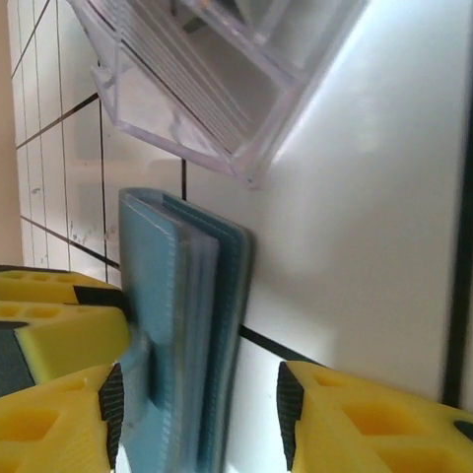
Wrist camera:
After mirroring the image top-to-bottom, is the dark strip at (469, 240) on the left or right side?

Right.

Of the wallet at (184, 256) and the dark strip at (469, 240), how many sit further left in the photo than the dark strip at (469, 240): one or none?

One.

